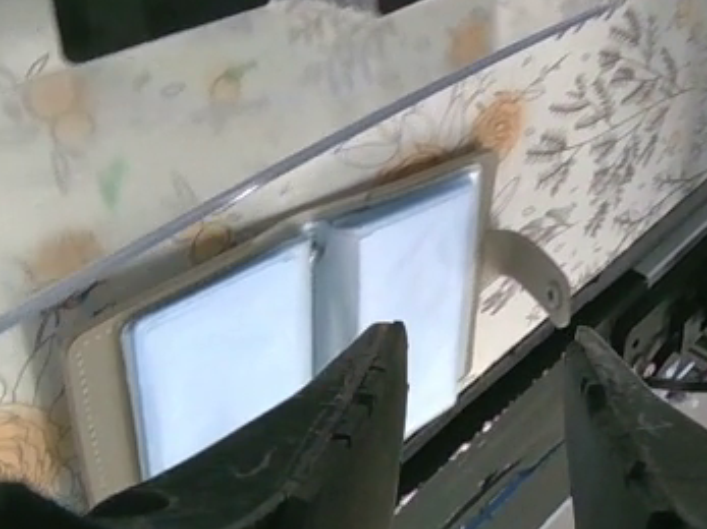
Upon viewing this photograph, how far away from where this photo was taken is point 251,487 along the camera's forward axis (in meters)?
0.081

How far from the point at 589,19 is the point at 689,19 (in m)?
0.077

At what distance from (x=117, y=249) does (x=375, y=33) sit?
0.093m

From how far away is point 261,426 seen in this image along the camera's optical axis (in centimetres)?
10.1

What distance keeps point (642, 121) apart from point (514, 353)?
119 millimetres

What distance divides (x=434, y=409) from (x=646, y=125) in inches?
6.27

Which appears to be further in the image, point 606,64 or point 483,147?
point 606,64

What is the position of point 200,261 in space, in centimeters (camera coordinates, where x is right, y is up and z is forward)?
(-4.0, 0.1, 25.0)

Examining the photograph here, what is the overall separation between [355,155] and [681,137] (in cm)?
21.2

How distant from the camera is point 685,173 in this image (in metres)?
0.426

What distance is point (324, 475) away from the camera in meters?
0.084

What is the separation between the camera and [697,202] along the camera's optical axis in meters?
0.458

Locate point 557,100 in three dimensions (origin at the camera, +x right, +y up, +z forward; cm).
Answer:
(7.8, 6.3, 32.5)

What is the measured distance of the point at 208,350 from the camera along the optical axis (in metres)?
0.242

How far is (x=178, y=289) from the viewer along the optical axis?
23.9 cm

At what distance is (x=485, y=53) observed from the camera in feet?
0.941

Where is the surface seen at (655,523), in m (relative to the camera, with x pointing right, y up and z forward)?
(0.023, -0.020, 0.065)

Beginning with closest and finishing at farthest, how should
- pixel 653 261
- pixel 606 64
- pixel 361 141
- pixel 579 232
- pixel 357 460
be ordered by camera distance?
pixel 357 460, pixel 361 141, pixel 606 64, pixel 579 232, pixel 653 261

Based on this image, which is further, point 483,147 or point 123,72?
point 483,147

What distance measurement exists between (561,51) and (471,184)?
64mm

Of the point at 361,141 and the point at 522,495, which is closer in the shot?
the point at 361,141

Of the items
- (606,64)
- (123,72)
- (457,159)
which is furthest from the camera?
(606,64)

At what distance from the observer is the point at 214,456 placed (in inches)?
3.62
